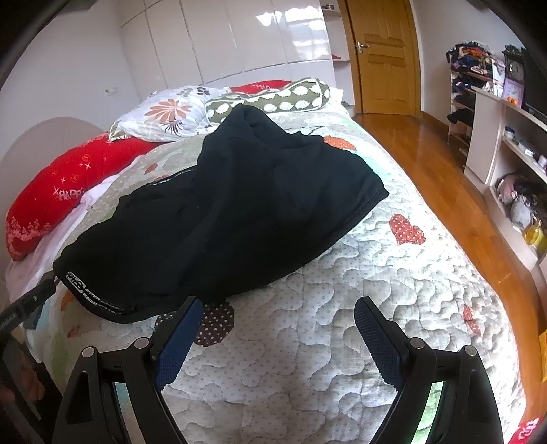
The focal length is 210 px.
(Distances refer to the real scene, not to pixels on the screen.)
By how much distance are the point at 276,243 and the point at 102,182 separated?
825mm

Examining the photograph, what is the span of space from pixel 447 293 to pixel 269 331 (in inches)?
5.87

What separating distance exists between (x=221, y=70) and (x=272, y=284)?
2258 millimetres

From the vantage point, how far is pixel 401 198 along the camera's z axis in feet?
0.711

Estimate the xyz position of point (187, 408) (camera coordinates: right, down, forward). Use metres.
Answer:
(-0.060, 0.114, 0.103)

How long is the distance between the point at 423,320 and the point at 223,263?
0.164 meters

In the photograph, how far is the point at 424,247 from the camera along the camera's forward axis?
0.545 ft

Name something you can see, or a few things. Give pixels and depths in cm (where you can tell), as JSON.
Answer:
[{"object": "wooden door", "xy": [383, 55]}, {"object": "pants", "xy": [232, 212], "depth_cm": 17.3}]

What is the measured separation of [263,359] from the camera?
12.5 cm

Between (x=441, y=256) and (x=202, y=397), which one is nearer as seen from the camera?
(x=202, y=397)

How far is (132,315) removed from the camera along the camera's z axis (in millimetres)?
158

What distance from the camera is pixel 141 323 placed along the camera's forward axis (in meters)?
0.163

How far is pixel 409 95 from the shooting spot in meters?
1.858

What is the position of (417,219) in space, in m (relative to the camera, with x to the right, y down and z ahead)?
(0.159, -0.026, 0.195)

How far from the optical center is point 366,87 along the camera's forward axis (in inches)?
75.60

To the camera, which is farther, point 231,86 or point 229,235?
point 231,86

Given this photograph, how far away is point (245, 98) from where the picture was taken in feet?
1.909
